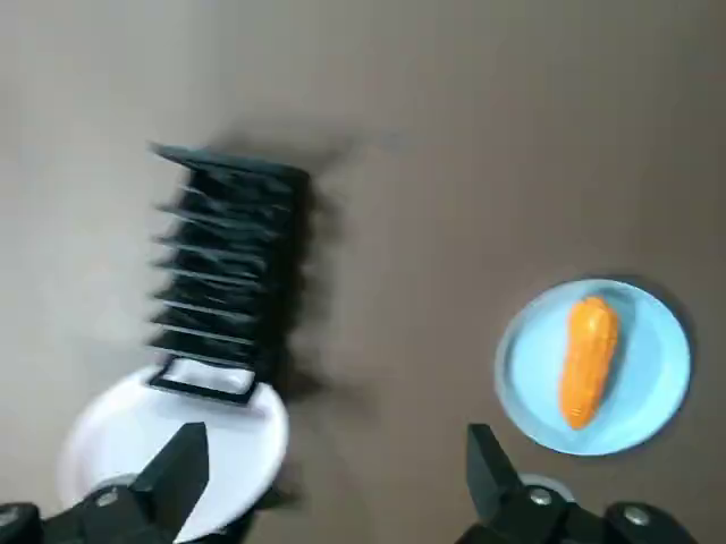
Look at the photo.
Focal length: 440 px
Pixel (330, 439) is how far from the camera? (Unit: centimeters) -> around 48.7 centimeters
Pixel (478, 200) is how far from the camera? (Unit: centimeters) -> around 42.9 centimeters
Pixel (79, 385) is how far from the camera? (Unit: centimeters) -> around 50.0 centimeters
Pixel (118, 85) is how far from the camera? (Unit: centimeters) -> around 43.5 centimeters
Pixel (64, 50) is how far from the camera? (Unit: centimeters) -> around 43.2 centimeters
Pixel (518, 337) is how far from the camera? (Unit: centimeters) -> around 44.9 centimeters
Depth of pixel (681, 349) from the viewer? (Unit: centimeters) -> around 42.9 centimeters
